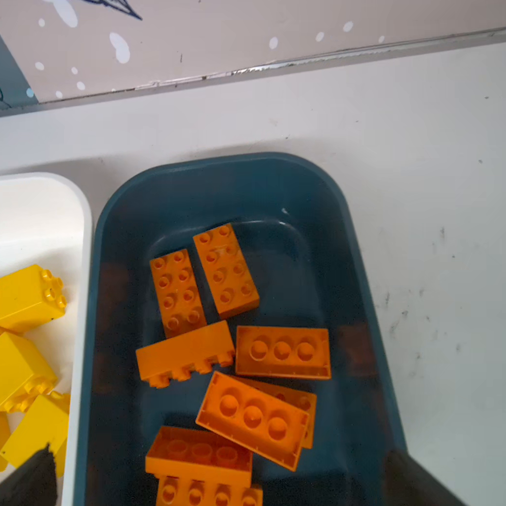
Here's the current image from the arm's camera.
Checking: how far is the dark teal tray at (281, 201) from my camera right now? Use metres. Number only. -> 0.252
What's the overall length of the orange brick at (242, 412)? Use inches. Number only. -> 2.5
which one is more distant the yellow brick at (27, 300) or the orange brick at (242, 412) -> yellow brick
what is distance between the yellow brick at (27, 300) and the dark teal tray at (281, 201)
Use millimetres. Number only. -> 200
